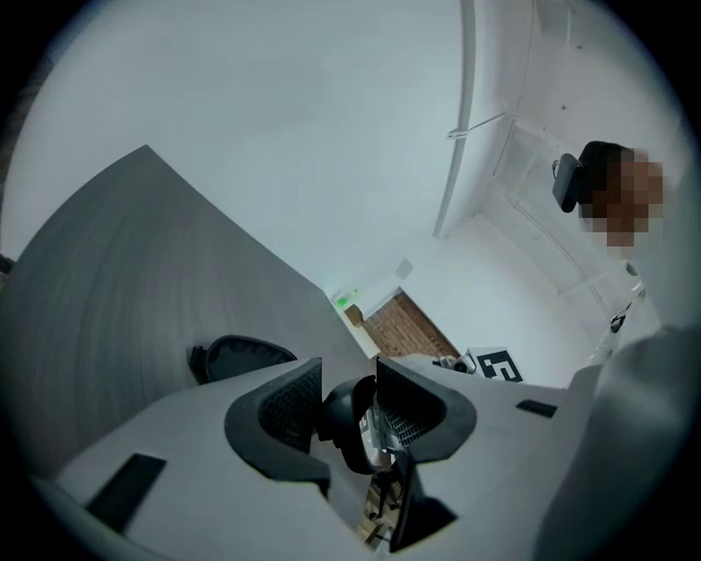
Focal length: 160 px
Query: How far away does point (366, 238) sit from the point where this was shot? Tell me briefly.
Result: The distance between the lens and point (366, 238) is 108 cm.
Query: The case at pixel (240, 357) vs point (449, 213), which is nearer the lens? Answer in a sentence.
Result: Weighing the case at pixel (240, 357) against point (449, 213) for camera distance, the nearer is the case at pixel (240, 357).
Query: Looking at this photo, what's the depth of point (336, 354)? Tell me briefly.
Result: The range from the camera to point (336, 354) is 61 cm.
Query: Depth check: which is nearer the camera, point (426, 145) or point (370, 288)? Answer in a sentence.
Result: Between point (426, 145) and point (370, 288), the one that comes first in depth is point (426, 145).
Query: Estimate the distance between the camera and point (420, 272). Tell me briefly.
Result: The distance between the lens and point (420, 272) is 183 cm.
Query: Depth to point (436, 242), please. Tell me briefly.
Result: Point (436, 242) sits 181 cm from the camera.
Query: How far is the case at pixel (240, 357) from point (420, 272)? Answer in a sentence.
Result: The distance of the case at pixel (240, 357) from point (420, 272) is about 192 cm.
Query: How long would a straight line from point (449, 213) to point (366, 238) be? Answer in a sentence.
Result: The real-world distance between point (449, 213) and point (366, 238) is approximately 100 cm.
